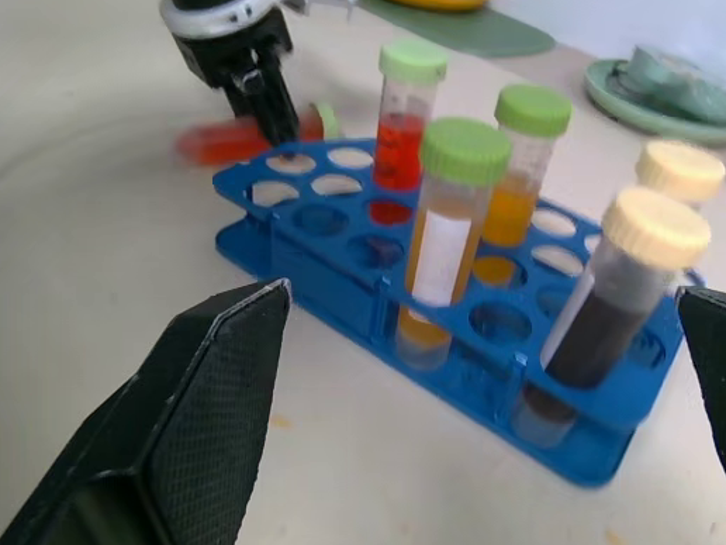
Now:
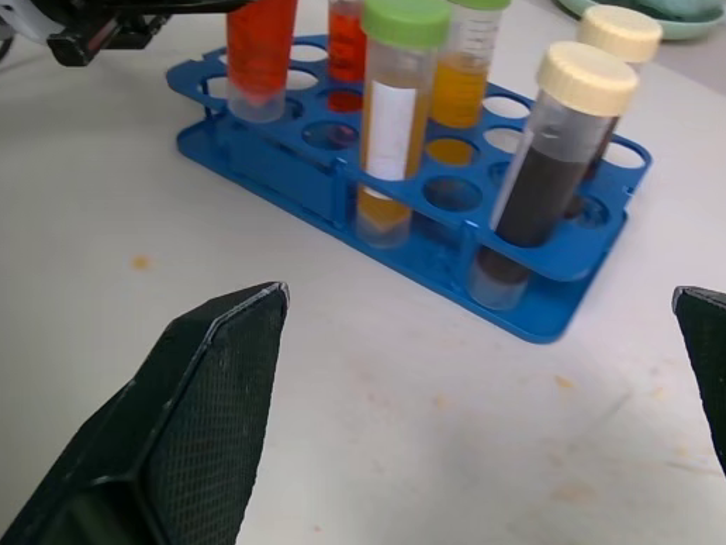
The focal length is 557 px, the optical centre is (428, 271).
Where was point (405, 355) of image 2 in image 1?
[442, 497]
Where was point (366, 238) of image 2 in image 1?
[404, 357]
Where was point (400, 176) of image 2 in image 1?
[446, 302]
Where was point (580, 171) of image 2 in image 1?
[641, 318]
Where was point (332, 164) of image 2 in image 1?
[376, 284]
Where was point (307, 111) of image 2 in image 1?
[351, 224]
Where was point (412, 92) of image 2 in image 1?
[467, 224]
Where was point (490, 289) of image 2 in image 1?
[535, 426]
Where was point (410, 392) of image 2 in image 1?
[446, 544]
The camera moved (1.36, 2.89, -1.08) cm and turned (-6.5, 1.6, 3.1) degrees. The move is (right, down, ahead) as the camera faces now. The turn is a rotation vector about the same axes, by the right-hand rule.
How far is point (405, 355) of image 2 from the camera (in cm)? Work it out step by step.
In image 1: (442, 497)
Lens distortion: small
With the camera's turn undone = (442, 497) rotated by (6.5, -1.6, -3.1) degrees = (436, 426)
Parallax in y = 426 - 355 = 71 px
Pixels from centre = 426 - 271 = 155 px
Depth = (focal length * move down - pixels from centre * move ahead) / parallax = (557 * 2.89 - 155 * (-1.08)) / 71 = (1609.73 - (-167.4)) / 71 = 1777.13 / 71 = 25.0 cm
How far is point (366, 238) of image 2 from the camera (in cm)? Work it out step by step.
In image 1: (404, 357)
Lens distortion: small
With the camera's turn undone = (404, 357) rotated by (6.5, -1.6, -3.1) degrees = (392, 295)
Parallax in y = 295 - 238 = 57 px
Pixels from centre = 295 - 271 = 24 px
Depth = (focal length * move down - pixels from centre * move ahead) / parallax = (557 * 2.89 - 24 * (-1.08)) / 57 = (1609.73 - (-25.92)) / 57 = 1635.65 / 57 = 28.7 cm
